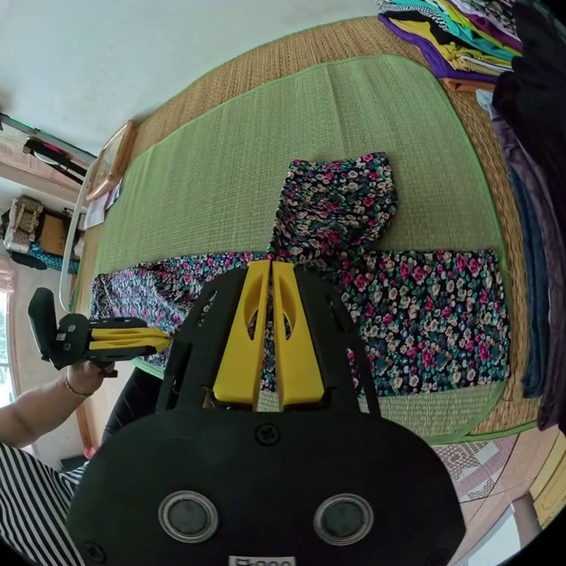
depth at the green woven mat at pixel [243, 148]	54.3 cm.
camera depth of the floral pants at pixel [427, 317]	32.0 cm.
